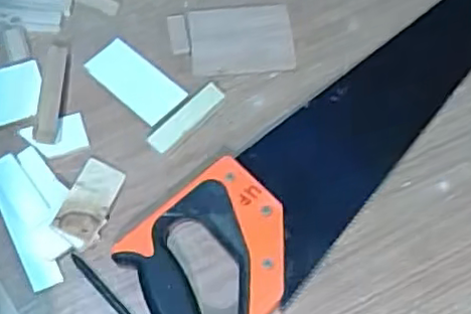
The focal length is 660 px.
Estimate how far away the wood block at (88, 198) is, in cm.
52.3
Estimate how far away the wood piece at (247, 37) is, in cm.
57.6
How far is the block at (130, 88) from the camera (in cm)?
57.1
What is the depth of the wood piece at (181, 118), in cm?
54.8
